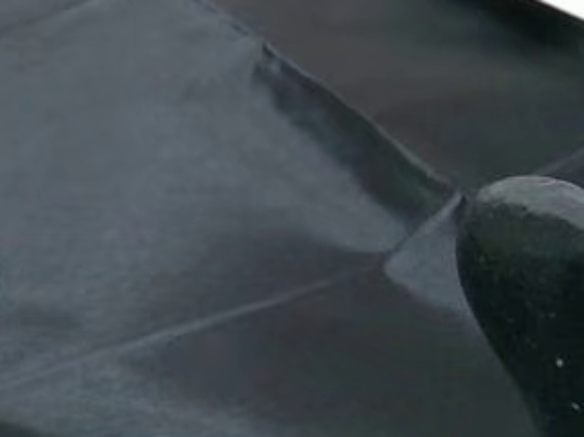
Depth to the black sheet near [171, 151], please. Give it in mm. ~304mm
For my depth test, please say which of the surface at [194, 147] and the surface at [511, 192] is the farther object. The surface at [194, 147]
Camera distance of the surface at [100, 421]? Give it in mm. ~205mm
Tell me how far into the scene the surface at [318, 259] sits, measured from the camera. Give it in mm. ~247mm
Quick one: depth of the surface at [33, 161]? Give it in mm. ~308mm
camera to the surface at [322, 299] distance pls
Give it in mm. ~233mm
